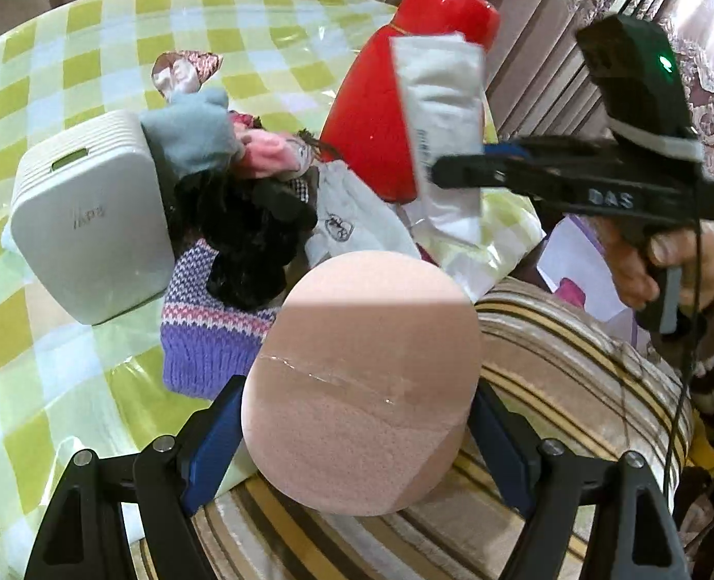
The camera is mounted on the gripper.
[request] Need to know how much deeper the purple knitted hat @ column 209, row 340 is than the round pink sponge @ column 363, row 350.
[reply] About 6.7 centimeters.
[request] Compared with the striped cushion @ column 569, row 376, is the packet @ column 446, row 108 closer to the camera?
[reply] Yes.
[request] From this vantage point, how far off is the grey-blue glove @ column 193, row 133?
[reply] About 14.8 centimeters.
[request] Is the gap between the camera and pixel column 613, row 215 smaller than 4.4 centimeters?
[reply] No.
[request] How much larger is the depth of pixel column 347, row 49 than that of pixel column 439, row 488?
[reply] About 27.5 centimeters.
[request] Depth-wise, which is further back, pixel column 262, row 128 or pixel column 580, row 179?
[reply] Pixel column 262, row 128.
